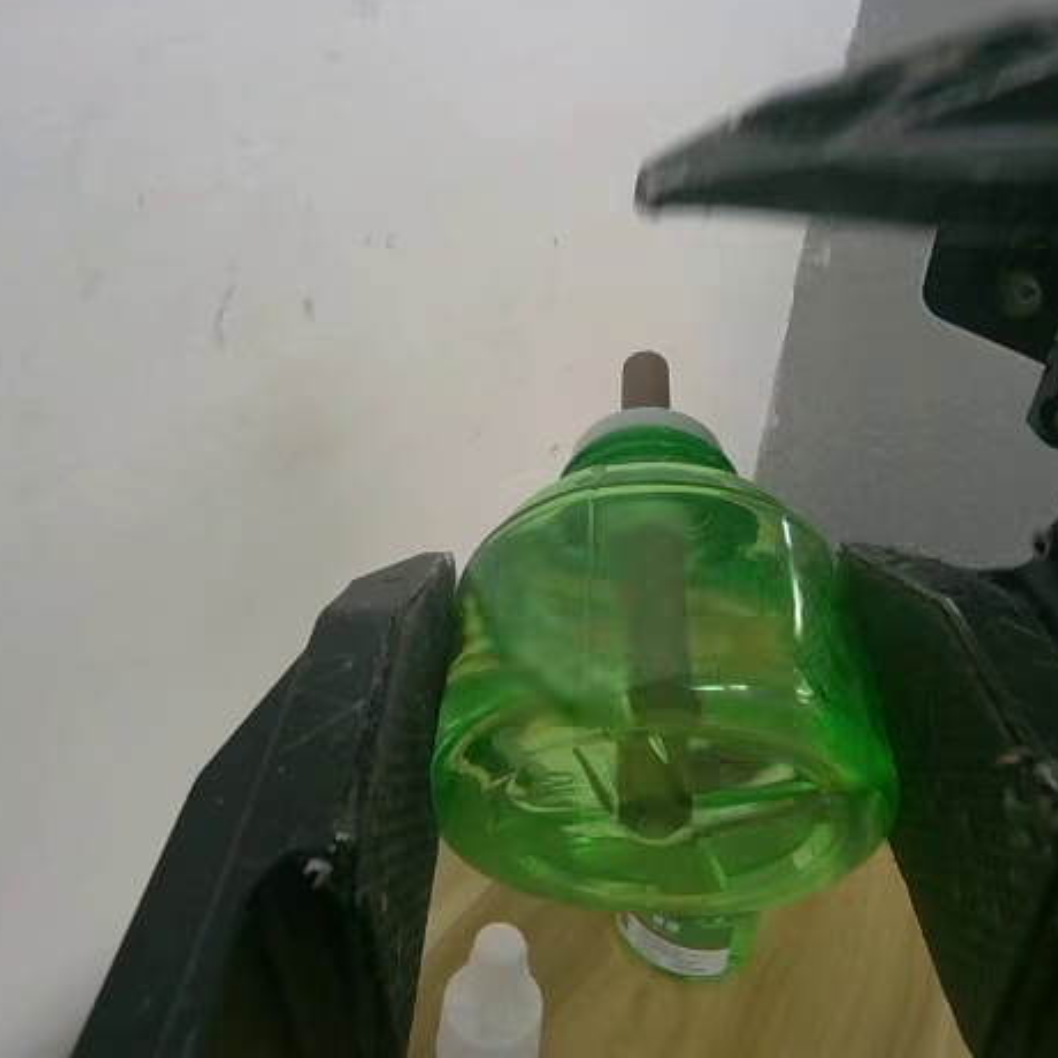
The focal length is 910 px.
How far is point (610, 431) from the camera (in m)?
0.11
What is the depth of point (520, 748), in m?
0.08
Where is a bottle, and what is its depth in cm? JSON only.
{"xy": [661, 746], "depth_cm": 7.6}
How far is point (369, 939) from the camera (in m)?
0.06
